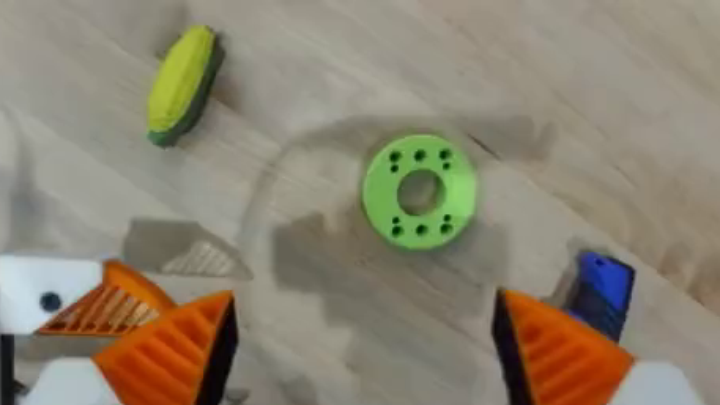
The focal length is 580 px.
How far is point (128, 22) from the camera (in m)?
0.43
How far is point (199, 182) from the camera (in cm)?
45.6
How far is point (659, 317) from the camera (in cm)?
48.7
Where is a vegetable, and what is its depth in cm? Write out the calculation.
Pixel: (181, 82)
Endpoints: (155, 76), (208, 95)
Span in pixels = sqrt((208 - 155)^2 + (95 - 76)^2) = 56 px
Physical span ≈ 3.9 cm
Distance from the camera = focal length * physical span / span in pixels = 580 * 3.9 / 56 = 40.4 cm
